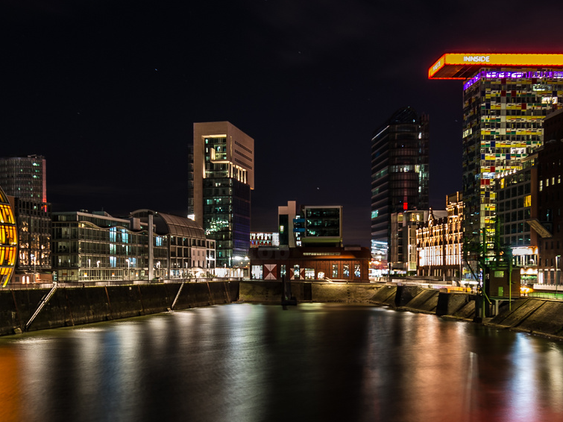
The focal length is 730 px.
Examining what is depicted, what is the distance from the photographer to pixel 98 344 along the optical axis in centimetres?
6150

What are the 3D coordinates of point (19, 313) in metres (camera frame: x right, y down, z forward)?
(-25.89, 10.25, 70.57)

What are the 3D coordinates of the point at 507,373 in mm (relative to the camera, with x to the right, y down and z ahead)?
(13927, 10232, 45504)

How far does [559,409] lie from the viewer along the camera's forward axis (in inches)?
1317

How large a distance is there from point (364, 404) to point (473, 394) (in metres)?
6.89

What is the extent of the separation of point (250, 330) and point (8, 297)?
988 inches

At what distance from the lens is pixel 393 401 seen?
35.6 metres

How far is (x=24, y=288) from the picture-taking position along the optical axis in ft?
245

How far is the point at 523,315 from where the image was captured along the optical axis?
7833cm

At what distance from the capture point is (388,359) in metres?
53.3

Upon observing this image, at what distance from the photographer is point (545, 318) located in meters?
73.0

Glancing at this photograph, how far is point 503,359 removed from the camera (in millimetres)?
52663

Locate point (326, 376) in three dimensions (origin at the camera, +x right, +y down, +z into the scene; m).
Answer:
(2.68, 10.28, 44.68)

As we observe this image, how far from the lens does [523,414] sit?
32.3 m
